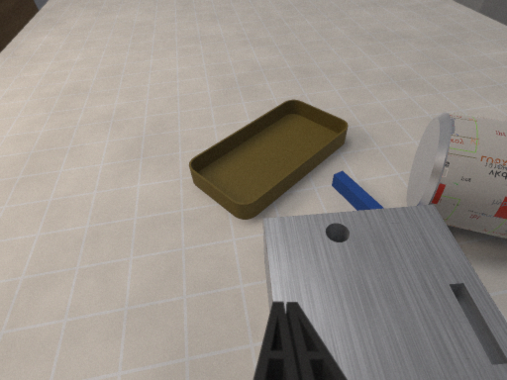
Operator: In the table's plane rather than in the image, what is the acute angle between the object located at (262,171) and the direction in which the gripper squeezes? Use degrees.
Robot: 46
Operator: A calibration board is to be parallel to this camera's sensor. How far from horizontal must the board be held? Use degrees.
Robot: 43
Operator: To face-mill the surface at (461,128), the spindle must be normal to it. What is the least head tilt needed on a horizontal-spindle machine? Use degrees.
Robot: 83
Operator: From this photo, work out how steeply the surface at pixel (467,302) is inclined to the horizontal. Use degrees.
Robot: 89
